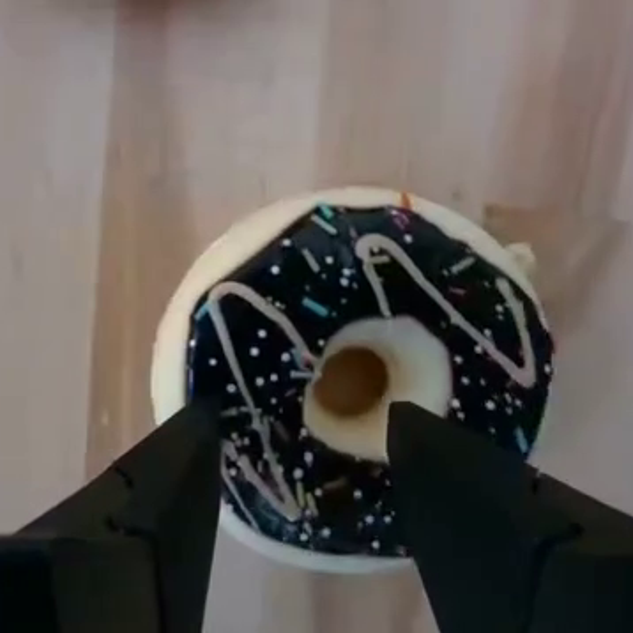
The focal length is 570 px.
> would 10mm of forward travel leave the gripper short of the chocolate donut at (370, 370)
yes
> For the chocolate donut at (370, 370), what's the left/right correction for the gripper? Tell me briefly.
Measured left/right from the fingertips, the chocolate donut at (370, 370) sits 1.5cm to the right.
